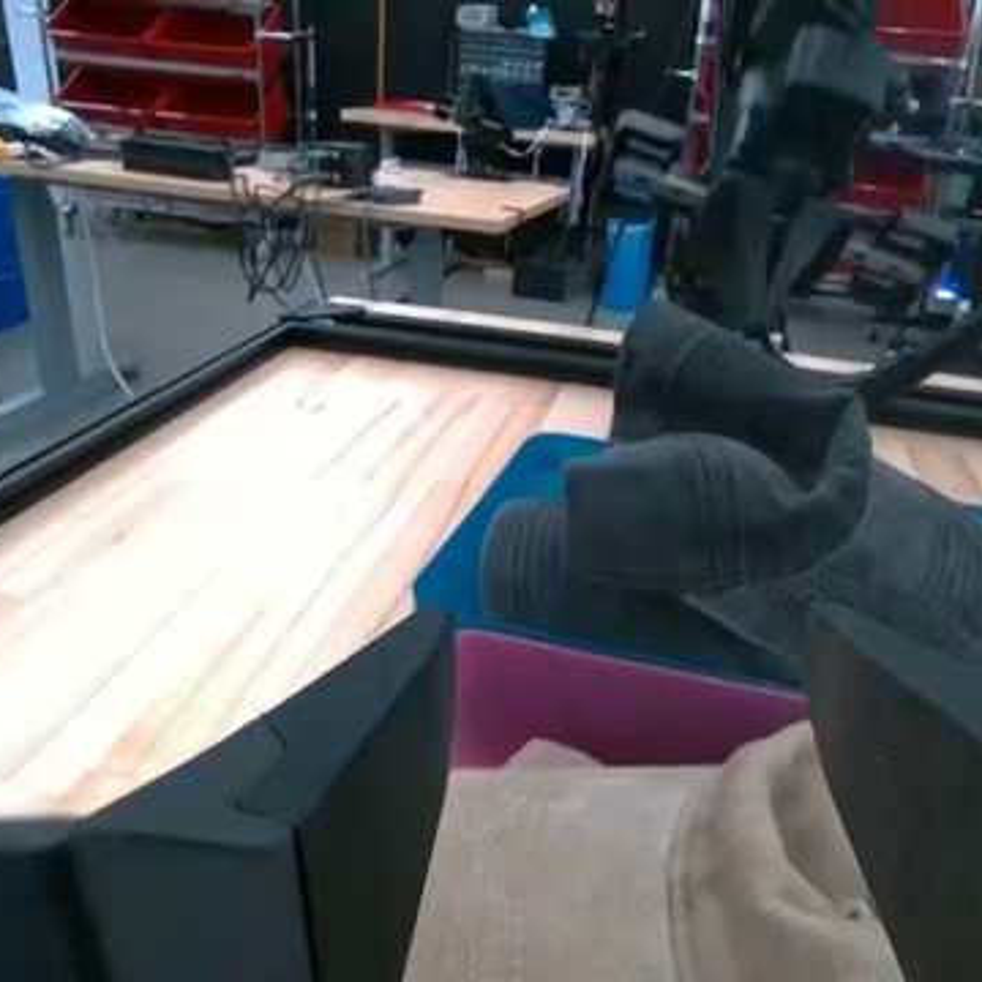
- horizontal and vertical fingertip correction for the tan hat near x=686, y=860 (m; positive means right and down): (0.024, 0.113)
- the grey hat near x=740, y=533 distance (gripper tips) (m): 0.247
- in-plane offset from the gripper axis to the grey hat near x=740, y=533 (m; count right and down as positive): (0.062, 0.076)
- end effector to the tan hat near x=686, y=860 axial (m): 0.089
